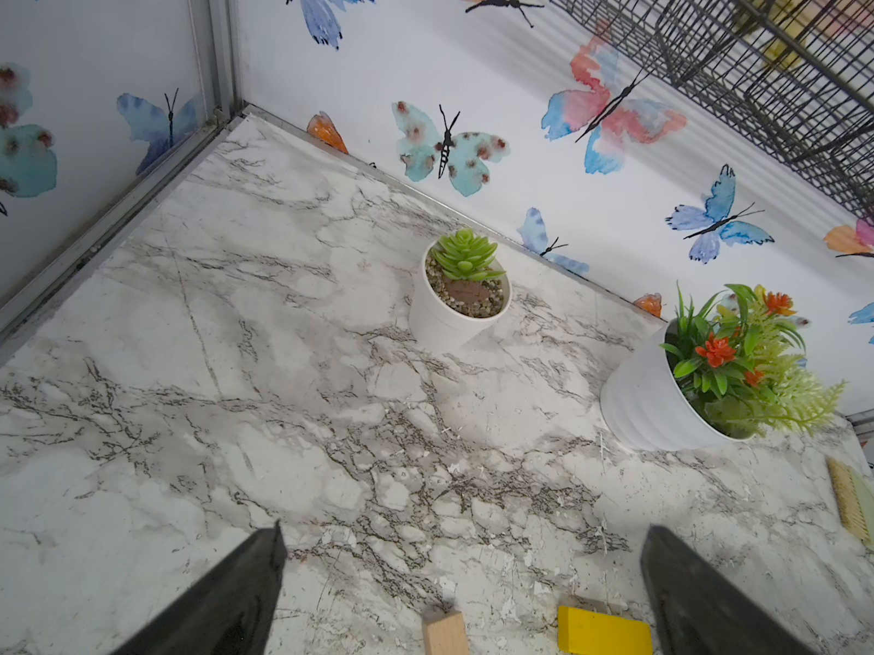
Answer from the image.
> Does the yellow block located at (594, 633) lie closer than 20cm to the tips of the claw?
Nope
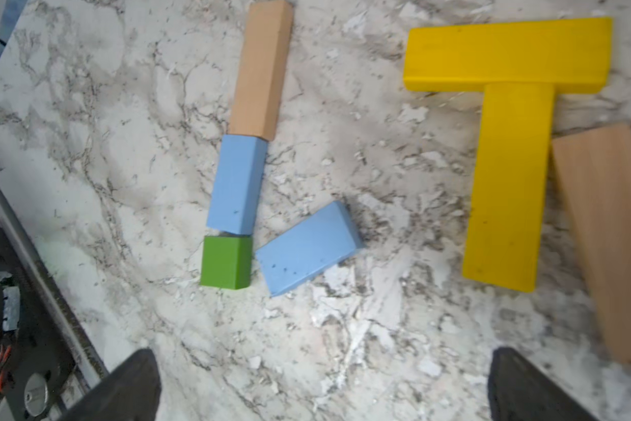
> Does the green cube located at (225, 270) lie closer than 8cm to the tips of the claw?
Nope
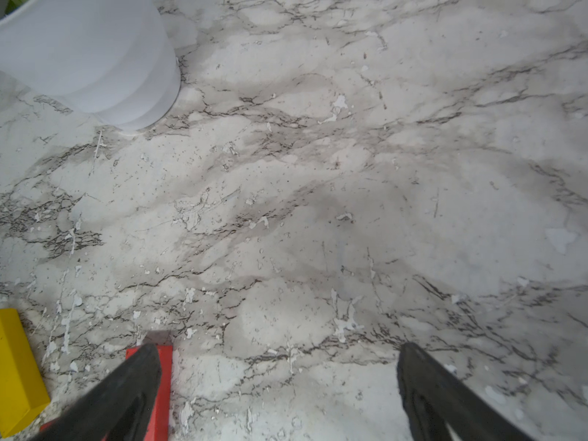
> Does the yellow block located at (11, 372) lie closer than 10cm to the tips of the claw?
Nope
